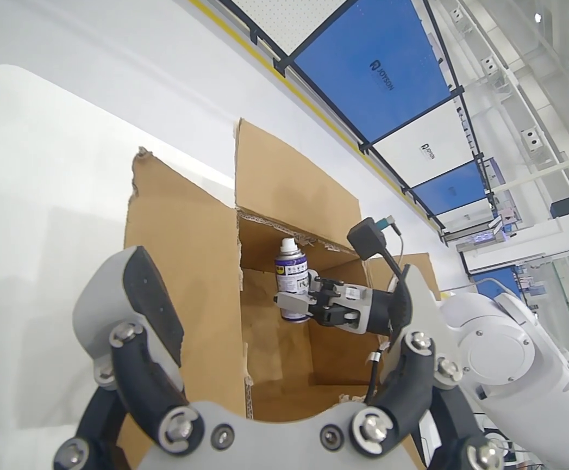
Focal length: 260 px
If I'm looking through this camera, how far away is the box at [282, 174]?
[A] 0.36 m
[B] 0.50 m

[A] 0.36 m

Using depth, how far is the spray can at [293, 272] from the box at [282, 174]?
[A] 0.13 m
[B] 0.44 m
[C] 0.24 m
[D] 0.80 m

[A] 0.13 m

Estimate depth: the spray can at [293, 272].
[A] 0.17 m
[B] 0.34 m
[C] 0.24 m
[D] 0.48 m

[B] 0.34 m

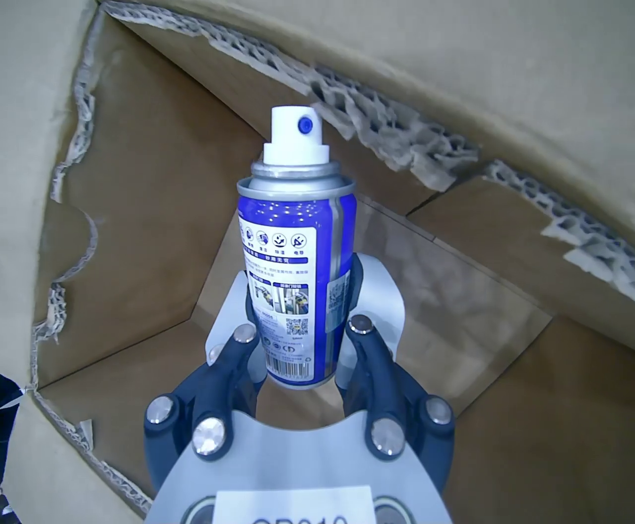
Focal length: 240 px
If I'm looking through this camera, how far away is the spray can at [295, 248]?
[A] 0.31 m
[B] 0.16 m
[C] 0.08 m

[C] 0.08 m

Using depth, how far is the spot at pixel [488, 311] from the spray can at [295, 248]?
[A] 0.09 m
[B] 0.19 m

[B] 0.19 m

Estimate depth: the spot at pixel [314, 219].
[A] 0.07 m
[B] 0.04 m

[A] 0.07 m

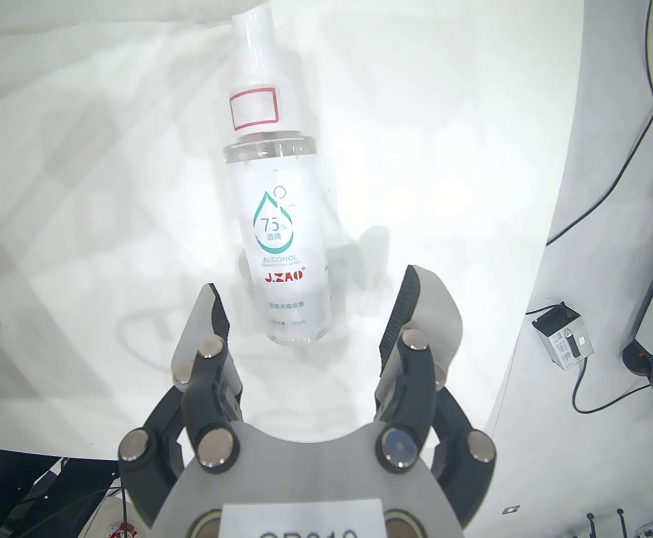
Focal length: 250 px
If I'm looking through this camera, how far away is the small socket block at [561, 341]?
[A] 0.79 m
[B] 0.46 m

[A] 0.79 m

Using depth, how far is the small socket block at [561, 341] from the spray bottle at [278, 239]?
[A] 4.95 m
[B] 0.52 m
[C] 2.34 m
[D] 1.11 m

[D] 1.11 m

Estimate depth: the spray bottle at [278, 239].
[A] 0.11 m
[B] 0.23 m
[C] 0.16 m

[A] 0.11 m

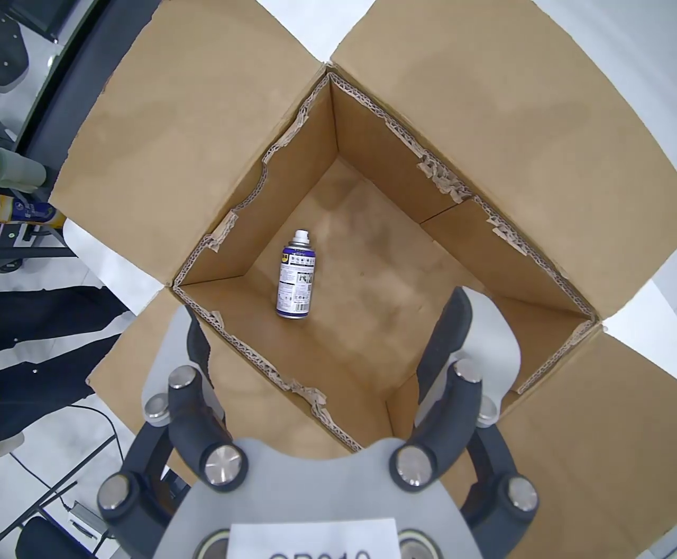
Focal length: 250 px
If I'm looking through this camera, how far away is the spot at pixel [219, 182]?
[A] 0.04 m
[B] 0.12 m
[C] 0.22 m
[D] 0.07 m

[C] 0.22 m

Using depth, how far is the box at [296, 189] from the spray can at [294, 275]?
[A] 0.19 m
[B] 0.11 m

[B] 0.11 m

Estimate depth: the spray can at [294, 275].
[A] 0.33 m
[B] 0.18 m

[A] 0.33 m

